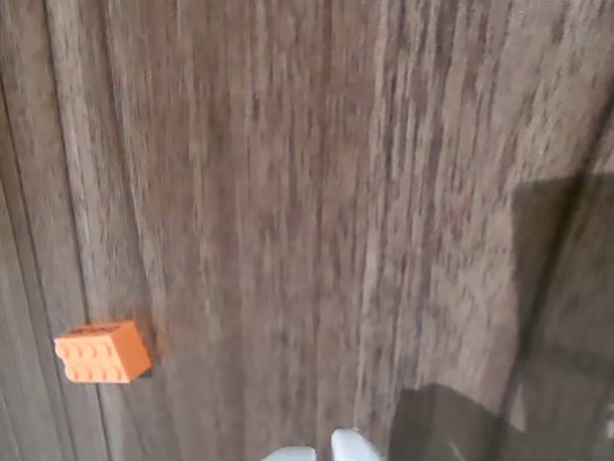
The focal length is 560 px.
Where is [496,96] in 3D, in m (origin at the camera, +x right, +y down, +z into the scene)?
(0.033, -0.023, 0.102)

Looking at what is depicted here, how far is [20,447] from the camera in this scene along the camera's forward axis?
0.275 m

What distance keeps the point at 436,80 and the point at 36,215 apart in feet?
0.498

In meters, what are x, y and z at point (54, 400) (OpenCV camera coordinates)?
(-0.110, 0.074, 0.237)

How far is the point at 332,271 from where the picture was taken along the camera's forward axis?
13.4 centimetres

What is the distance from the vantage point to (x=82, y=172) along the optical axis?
0.571 feet

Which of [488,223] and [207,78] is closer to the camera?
[488,223]

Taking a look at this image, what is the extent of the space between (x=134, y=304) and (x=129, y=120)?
0.201 feet

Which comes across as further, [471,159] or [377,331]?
[377,331]

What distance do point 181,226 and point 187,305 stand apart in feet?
0.084

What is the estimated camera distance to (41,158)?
18.3 centimetres

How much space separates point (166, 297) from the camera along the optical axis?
171mm

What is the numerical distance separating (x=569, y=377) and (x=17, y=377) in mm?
234

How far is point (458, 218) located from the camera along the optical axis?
0.113 metres

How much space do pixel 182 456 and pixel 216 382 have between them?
0.146 ft

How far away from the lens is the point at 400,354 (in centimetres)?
13.1

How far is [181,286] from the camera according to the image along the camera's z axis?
16.6 cm

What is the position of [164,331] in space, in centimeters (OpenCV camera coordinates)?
(-4.6, 3.3, 17.7)

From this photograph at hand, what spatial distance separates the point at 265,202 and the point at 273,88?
0.027m

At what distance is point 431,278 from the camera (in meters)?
0.120
